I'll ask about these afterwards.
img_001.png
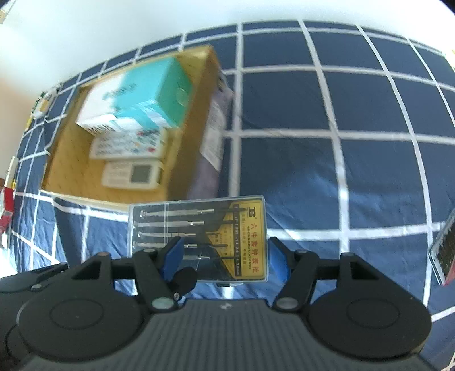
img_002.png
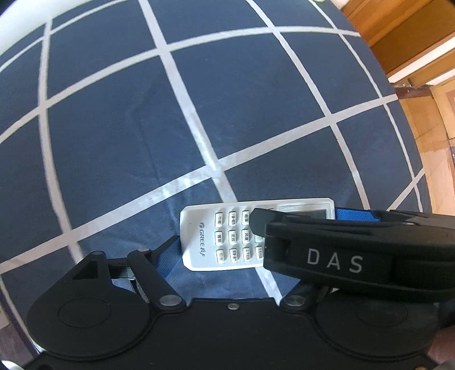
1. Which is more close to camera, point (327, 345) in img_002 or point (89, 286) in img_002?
Point (327, 345) in img_002.
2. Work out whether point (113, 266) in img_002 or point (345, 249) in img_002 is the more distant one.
Point (113, 266) in img_002.
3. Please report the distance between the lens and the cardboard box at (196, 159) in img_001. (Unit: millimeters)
About 251 mm.
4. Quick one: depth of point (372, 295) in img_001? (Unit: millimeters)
About 52 mm.
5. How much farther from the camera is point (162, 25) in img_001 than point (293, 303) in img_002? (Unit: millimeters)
385 mm.
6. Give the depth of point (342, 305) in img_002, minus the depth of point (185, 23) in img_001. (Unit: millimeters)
-389 mm.
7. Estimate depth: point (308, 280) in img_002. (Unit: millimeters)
About 74 mm.
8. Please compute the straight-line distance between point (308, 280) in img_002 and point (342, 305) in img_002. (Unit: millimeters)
About 20 mm.
